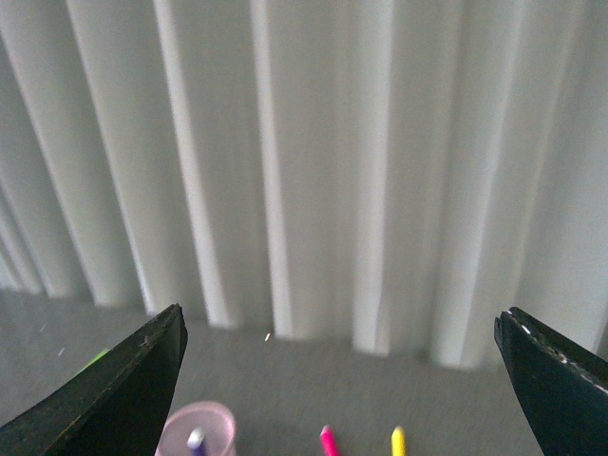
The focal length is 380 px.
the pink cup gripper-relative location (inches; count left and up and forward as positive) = (5, -14, 8)
